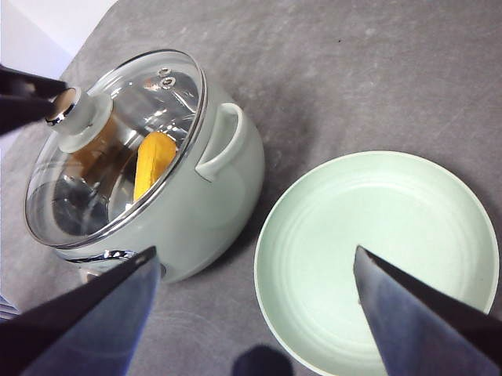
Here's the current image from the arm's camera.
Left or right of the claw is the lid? Left.
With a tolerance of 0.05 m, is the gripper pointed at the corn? No.
